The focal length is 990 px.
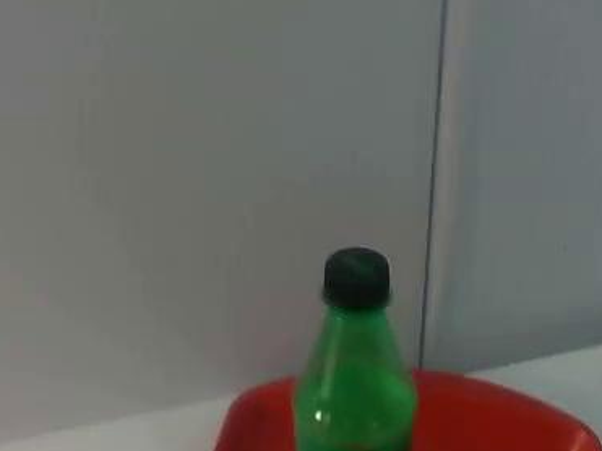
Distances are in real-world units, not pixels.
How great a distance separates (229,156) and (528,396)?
266 mm

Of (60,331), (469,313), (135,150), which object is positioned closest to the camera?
(135,150)

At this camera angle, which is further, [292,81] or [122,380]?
[122,380]

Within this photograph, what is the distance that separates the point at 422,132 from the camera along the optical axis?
0.630 m

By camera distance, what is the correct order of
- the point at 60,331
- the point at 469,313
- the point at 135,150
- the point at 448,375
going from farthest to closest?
the point at 469,313 > the point at 448,375 > the point at 60,331 > the point at 135,150

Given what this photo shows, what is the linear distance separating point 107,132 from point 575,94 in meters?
0.297

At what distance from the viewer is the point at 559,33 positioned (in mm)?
615

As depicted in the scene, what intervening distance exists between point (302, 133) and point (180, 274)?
122 mm

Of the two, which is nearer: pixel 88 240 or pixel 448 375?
pixel 88 240

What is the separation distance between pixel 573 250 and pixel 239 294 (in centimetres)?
25.3

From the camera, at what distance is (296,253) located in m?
0.656

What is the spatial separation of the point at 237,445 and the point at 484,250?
0.220 meters

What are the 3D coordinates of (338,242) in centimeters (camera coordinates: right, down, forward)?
(2.5, 1.1, 66.1)

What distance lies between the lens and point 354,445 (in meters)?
0.456

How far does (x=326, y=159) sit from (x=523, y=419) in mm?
221

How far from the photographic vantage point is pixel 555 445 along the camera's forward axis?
25.77 inches

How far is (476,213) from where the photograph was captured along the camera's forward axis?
2.227 feet

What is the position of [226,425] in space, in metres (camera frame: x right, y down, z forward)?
(-0.050, 0.134, 0.662)

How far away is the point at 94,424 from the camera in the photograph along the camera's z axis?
0.690m

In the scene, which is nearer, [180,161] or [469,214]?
[180,161]

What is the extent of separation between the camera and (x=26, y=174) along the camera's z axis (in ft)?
1.862

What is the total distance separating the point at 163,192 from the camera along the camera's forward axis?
0.601 metres

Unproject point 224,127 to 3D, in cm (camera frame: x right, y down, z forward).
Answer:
(-4.4, -5.7, 58.7)
